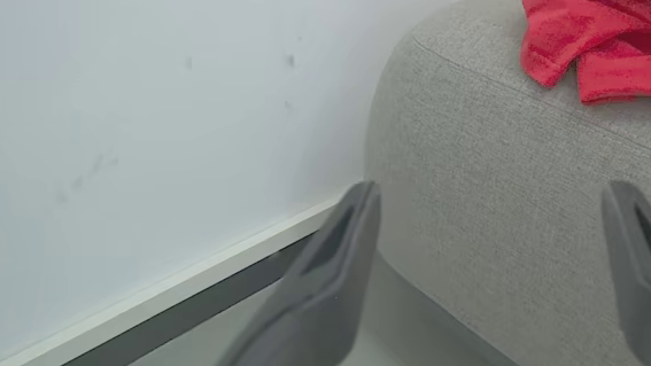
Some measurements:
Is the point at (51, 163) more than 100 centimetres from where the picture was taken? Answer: nope
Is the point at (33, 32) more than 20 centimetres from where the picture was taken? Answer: yep
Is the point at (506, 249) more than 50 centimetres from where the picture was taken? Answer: nope
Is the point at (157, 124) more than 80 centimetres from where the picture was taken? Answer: nope
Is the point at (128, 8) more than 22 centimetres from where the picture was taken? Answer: yep
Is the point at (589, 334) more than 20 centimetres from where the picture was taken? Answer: yep
